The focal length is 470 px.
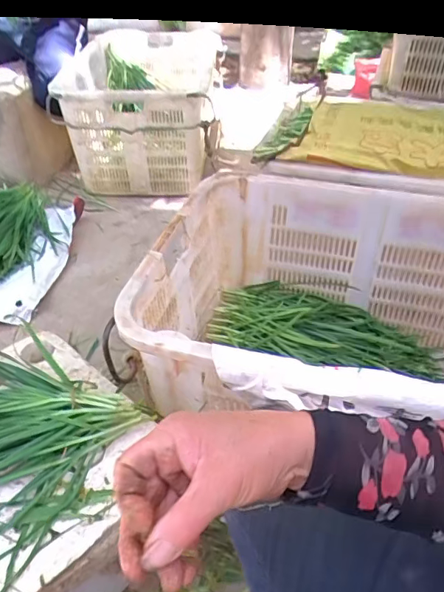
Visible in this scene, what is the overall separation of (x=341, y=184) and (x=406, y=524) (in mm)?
683

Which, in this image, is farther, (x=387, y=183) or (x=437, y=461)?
(x=387, y=183)

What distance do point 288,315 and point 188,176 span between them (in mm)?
674

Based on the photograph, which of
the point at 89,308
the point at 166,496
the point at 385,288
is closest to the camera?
the point at 166,496

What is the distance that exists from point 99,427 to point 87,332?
0.492m

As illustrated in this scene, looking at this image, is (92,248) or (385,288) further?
(92,248)

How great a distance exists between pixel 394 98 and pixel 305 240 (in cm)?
63.1

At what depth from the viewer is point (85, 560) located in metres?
0.541

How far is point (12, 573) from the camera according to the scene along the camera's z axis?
51.2cm

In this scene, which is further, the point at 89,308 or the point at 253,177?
the point at 89,308

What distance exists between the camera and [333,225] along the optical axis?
3.062ft

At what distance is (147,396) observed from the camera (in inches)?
29.95

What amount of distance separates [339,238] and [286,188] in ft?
0.520

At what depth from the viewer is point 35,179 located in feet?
4.905

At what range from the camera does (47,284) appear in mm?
1153

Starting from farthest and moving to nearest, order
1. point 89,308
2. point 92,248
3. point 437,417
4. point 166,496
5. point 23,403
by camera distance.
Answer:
point 92,248 → point 89,308 → point 23,403 → point 437,417 → point 166,496

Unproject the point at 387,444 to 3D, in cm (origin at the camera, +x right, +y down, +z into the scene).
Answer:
(11.4, 10.2, 32.3)

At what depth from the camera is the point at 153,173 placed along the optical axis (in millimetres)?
1441

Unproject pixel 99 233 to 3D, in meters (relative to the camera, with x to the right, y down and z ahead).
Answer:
(-0.358, -0.183, 1.379)

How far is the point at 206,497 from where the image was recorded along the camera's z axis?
271 mm

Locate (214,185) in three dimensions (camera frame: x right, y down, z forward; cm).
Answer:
(-1.5, -21.1, 90.1)

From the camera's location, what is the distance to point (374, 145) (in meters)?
0.953

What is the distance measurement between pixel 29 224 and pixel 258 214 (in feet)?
2.361
